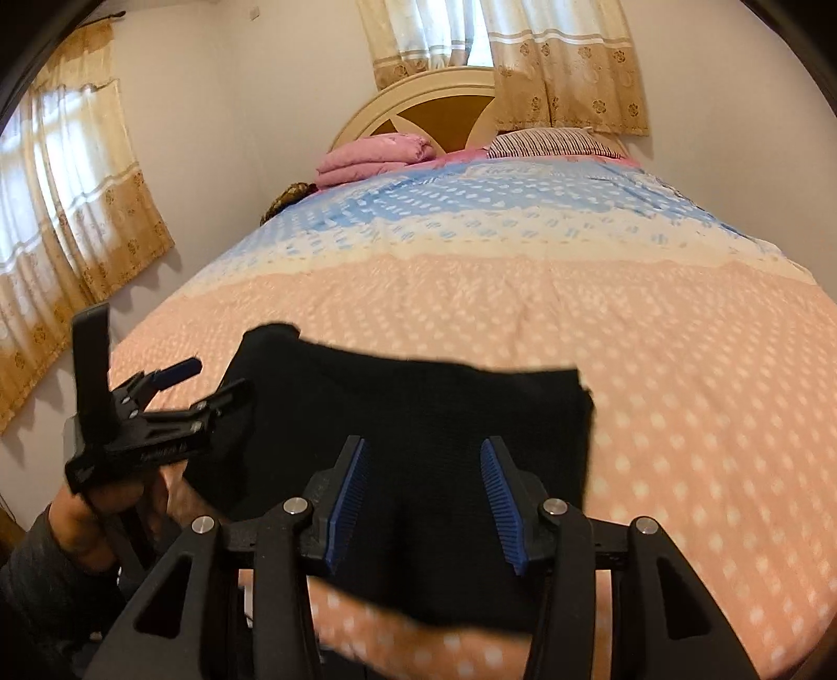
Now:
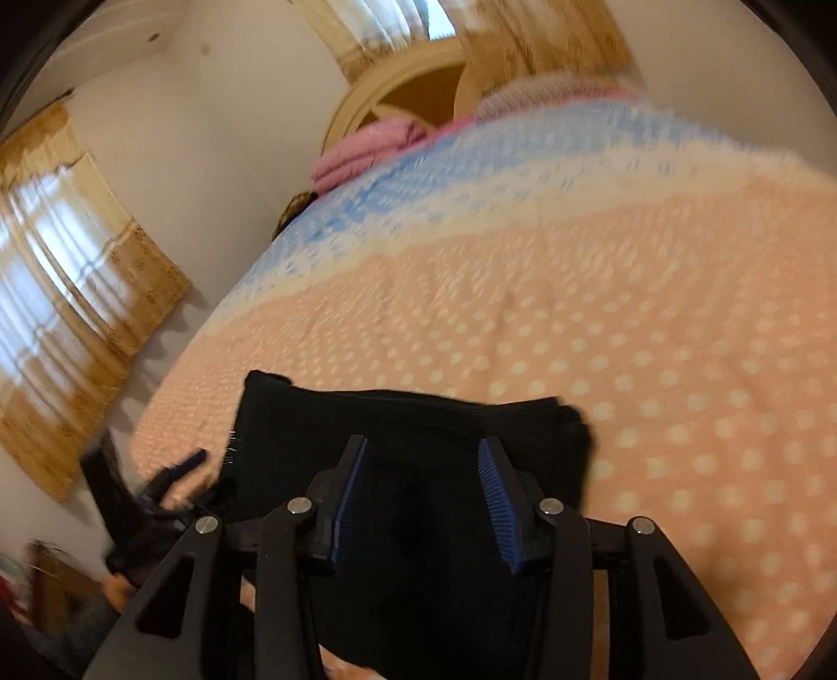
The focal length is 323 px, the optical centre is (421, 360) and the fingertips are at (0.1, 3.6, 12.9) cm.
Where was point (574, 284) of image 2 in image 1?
[577, 310]
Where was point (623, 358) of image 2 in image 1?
[617, 367]
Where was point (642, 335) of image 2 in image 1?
[631, 353]
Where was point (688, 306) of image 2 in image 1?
[668, 340]
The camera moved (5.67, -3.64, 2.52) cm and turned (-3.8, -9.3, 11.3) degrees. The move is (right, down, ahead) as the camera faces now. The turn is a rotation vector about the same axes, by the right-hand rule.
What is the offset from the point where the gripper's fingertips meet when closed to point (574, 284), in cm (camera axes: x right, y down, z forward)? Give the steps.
Same point in image 1: (577, 310)
Lens distortion: significant, but it mostly cancels in the depth
With the camera's turn undone = (577, 310) rotated by (3.8, 9.3, -11.3) degrees = (634, 243)
Disparity in x = 634 - 574 = 60 px
Pixels from centre = 634 - 421 = 213 px
Depth = (focal length * move right - pixels from centre * move ahead) / disparity = (323 * 5.67 - 213 * 2.52) / 60 = (1831.41 - 536.76) / 60 = 1294.65 / 60 = 21.6 cm
Right of the camera: about 11.4 cm
Down from the camera: about -5.6 cm
Offset = (right, down, depth) - fingertips = (11.4, -5.6, 21.6) - (0.1, 3.6, 12.9) = (11.3, -9.2, 8.7) cm
Between the fingers? no
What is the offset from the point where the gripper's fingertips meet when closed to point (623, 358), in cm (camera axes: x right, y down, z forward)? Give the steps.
Same point in image 1: (617, 367)
Lens distortion: too large to triangulate
Estimated depth: about 14.3 cm
Right of the camera: about 10.4 cm
Down from the camera: about -0.1 cm
Offset = (right, down, depth) - fingertips = (10.4, -0.1, 14.3) - (0.1, 3.6, 12.9) = (10.3, -3.7, 1.4) cm
Between the fingers? no
